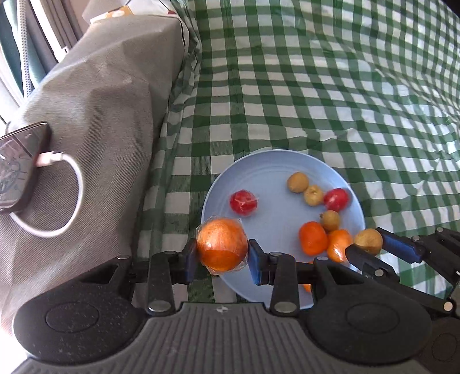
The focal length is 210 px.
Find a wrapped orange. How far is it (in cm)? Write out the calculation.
Position in the image: (221, 249)
Opposite edges: (216, 218), (228, 271)
Apparent span = √((228 - 216)² + (271 - 218)²) = 54 px
Actual span ≈ 3.6 cm
Depth = focal length × actual span / apparent span = 210 × 3.6 / 54 = 14.0 cm
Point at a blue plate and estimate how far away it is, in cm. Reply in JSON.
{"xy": [260, 173], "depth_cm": 27.4}
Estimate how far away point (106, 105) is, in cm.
18.3
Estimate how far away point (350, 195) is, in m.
0.242
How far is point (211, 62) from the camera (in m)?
0.429
